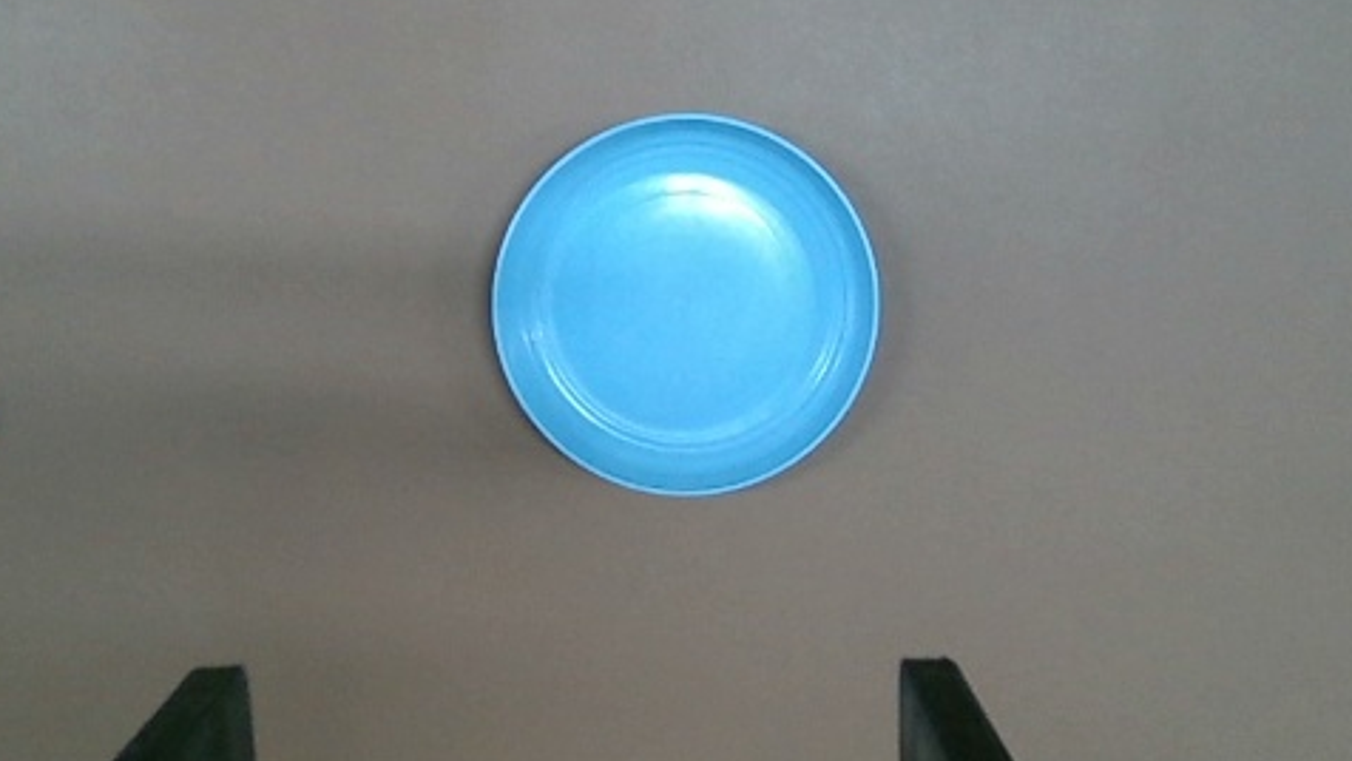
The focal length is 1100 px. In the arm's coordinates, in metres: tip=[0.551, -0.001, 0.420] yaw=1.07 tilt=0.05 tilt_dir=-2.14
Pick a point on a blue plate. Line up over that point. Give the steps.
Blue plate: pixel (685, 274)
Where the gripper would land: (660, 301)
Gap right in the image ≈ 0.014 m
Gap up in the image ≈ 0.014 m
Image right, in the arm's axes = (cos(yaw), sin(yaw)) = (cos(1.07), sin(1.07)) = (0.480, 0.877)
Image up, in the arm's axes = (-sin(yaw), cos(yaw)) = (-0.877, 0.480)
Move = gap right × image right + gap up × image up = 0.014 × (0.480, 0.877) + 0.014 × (-0.877, 0.480) = (-0.006, 0.019) m
Target = tip + move = (0.551, -0.001) + (-0.006, 0.019) = (0.545, 0.018) m
Length of the move = √((-0.006)² + 0.019²) = 0.01992 m
Lined up to begin with (within 0.02 m)? 0.01992 < 0.02, so yes
